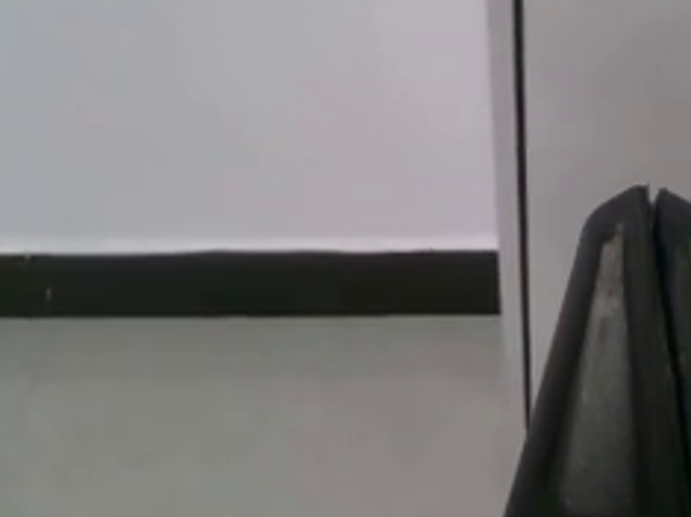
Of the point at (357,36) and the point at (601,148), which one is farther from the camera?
the point at (357,36)
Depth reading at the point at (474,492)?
68.6 centimeters
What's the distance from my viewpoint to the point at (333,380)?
77.5 centimeters
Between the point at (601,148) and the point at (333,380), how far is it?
46.2 centimeters
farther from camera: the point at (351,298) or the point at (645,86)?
the point at (351,298)
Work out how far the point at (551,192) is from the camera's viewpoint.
36.1 centimeters
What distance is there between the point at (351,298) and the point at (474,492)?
19.6 centimeters
